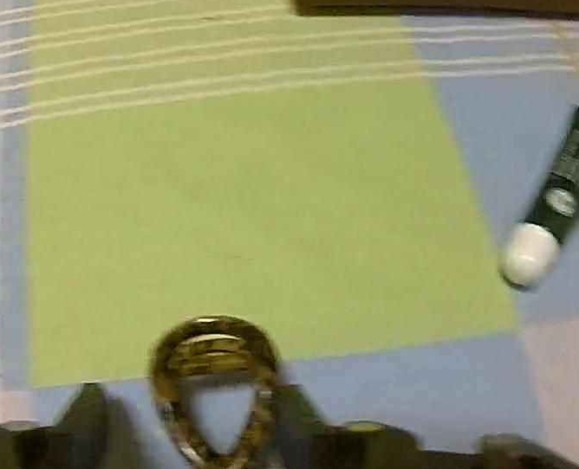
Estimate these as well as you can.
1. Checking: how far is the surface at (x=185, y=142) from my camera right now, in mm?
211mm.
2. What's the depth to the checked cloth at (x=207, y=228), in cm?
19.8cm.
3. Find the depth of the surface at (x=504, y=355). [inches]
7.3in.
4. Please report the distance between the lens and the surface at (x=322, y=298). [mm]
190mm.
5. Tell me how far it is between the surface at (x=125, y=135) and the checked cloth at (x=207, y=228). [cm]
4.5cm.
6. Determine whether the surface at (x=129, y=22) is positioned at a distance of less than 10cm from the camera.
No.
